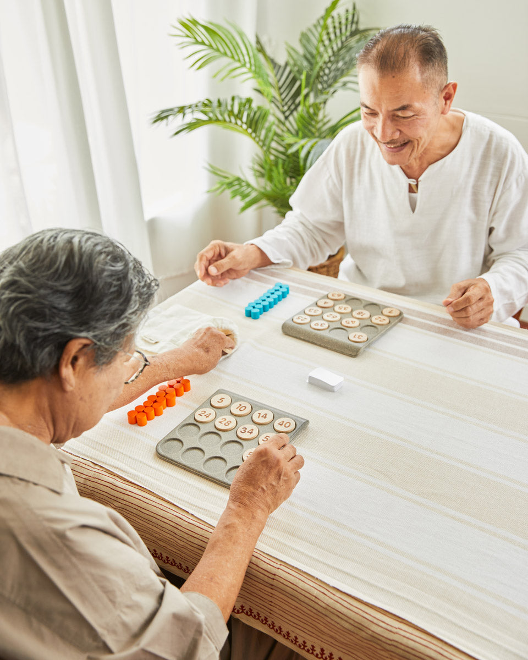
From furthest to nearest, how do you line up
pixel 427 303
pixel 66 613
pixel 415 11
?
1. pixel 415 11
2. pixel 427 303
3. pixel 66 613

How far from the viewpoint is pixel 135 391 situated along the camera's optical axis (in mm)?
1304

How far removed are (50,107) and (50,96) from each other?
0.04m

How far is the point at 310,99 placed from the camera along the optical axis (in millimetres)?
3221

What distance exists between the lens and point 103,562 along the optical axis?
0.76 m

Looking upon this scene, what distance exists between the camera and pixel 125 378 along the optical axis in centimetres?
94

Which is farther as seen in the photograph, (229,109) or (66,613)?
(229,109)

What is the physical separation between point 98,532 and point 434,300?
1.52 m

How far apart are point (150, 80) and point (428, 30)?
1665 mm

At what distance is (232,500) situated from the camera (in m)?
1.02

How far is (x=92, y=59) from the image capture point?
8.00 feet

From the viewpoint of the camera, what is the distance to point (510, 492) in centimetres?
109

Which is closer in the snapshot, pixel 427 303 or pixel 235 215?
pixel 427 303

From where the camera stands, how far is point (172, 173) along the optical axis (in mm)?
3209

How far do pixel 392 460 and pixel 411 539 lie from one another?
192 mm

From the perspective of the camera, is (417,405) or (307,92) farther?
(307,92)

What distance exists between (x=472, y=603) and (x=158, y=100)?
9.00ft

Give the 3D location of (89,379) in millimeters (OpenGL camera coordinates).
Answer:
(-257, -73, -853)

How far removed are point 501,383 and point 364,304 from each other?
17.9 inches

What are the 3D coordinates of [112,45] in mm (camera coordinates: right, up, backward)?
(-645, 1209, -2459)

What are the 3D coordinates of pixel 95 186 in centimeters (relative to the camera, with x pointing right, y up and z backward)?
(-75, 64, -258)

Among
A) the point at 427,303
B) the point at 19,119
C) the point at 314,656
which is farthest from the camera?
the point at 19,119

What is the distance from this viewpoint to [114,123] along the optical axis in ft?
8.54
